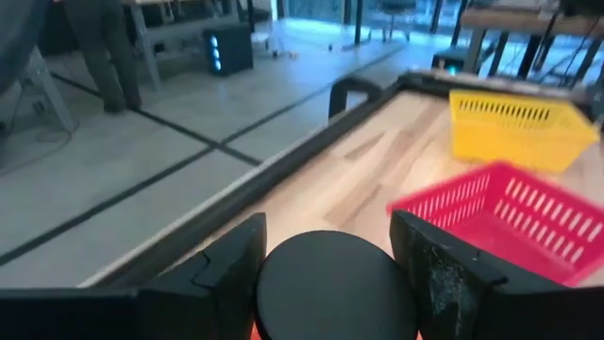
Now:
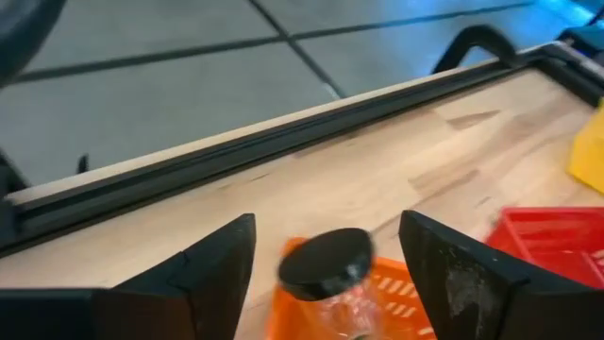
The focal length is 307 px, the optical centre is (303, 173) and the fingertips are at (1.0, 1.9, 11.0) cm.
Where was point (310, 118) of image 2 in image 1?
[229, 195]
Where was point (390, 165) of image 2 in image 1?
[303, 211]
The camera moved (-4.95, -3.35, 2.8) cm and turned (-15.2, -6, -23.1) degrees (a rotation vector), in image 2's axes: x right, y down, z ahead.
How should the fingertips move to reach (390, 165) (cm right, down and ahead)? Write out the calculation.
In image 1: (303, 211)
Lens distortion: small
Corrected for the turn = (303, 211) rotated by (15.2, 6, 23.1) degrees = (336, 135)
Disparity in x = 336 - 390 = -54 px
Pixels from centre = 336 - 303 = 33 px
Depth = (focal length * move right - pixels from centre * move ahead) / disparity = (307 * (-4.95) - 33 * 2.8) / (-54) = (-1519.65 - 92.4) / (-54) = -1612.05 / (-54) = 29.9 cm
Right of the camera = (x - centre x) * depth / focal length = (390 - 303) * 29.9 / 307 = 8.5 cm
Down from the camera = (y - centre y) * depth / focal length = (165 - 173) * 29.9 / 307 = -0.8 cm
From the fingertips = (right, down, depth) - fingertips = (8.5, -0.8, 29.9) - (1.0, 1.9, 11.0) = (7.5, -2.7, 18.9) cm
Between the fingers? no
